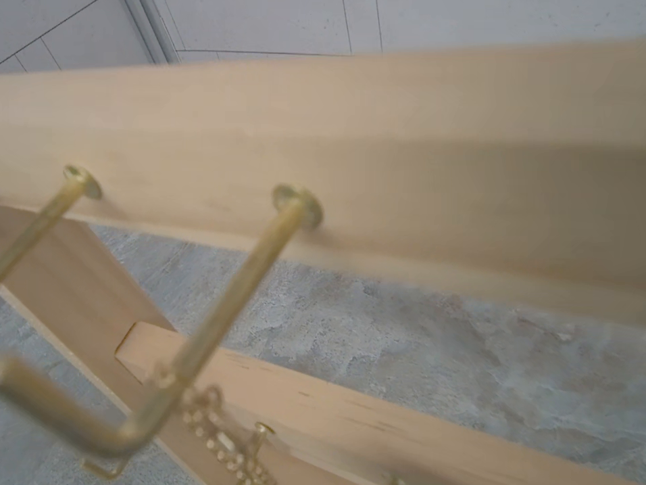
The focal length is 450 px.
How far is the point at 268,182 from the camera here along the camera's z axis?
55mm

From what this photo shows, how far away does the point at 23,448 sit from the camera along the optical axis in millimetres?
364

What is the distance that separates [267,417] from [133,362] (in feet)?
0.176

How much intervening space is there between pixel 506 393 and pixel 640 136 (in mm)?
306

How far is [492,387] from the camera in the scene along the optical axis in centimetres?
31.3

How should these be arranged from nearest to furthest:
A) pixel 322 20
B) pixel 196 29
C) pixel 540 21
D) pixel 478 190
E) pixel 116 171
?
1. pixel 478 190
2. pixel 116 171
3. pixel 540 21
4. pixel 322 20
5. pixel 196 29

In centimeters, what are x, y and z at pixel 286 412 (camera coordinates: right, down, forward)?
(-1.1, 4.6, 12.9)

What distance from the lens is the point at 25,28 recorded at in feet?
1.688

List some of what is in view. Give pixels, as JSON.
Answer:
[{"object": "gold bead necklace", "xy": [225, 442]}]

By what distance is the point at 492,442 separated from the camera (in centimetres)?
11.1

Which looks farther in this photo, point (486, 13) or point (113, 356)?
point (486, 13)

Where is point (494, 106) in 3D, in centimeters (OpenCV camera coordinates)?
(1.5, -1.1, 4.1)

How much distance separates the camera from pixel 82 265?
0.135 metres

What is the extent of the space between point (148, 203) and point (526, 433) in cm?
29.3

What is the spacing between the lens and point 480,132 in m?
0.041

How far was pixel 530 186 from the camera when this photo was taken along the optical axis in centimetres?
4.1

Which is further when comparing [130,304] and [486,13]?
[486,13]
